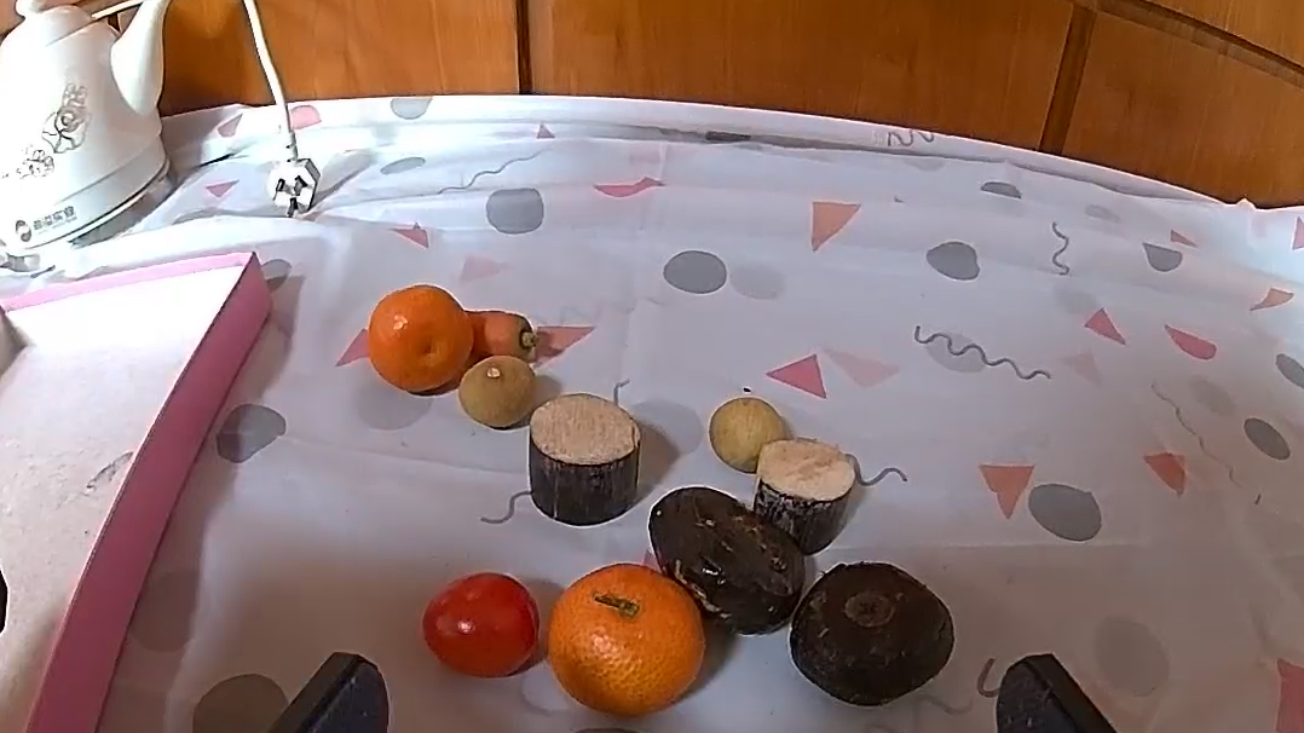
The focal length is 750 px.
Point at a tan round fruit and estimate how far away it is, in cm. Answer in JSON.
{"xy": [743, 425], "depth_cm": 25.0}
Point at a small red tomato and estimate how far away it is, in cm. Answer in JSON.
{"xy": [480, 627], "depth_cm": 18.1}
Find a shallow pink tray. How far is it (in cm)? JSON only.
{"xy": [57, 430], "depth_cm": 23.8}
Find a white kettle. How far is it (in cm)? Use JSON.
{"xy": [78, 173], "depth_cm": 34.2}
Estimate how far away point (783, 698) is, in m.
0.191
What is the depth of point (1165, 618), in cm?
21.4
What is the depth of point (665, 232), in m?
0.368
